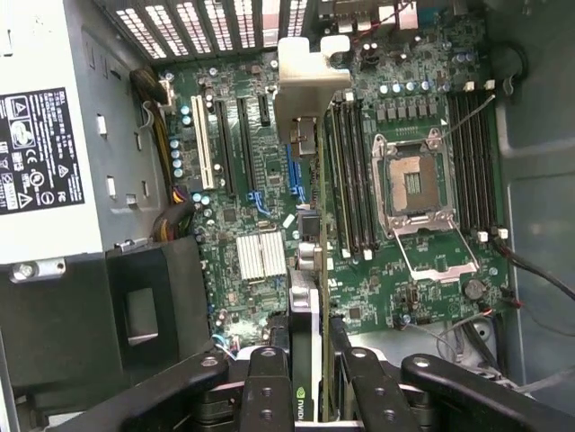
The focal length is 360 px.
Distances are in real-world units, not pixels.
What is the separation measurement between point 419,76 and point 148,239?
11.46 inches

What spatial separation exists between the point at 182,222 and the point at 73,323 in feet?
0.407

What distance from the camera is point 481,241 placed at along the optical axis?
34.6cm

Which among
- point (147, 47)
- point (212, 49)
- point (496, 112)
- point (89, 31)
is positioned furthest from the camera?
point (496, 112)

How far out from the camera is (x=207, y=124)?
33.1cm

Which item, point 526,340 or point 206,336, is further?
point 526,340

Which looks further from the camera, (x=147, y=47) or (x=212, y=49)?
(x=212, y=49)

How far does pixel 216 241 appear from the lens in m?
0.343

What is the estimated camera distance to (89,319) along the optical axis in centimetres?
19.7

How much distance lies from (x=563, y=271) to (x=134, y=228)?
0.343 m

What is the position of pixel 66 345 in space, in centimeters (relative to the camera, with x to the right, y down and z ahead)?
(-12.4, 7.0, 19.7)

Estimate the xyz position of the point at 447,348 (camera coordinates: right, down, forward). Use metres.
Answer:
(0.172, 0.137, 0.375)

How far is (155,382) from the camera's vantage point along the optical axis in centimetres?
8.8

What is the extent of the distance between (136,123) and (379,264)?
10.01 inches

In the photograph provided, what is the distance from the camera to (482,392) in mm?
85

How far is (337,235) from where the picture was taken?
34.7 cm

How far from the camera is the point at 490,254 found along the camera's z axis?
0.357 m

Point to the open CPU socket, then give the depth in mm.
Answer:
[412,185], 348 mm

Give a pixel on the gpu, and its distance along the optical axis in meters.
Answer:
(305, 305), 0.138 meters
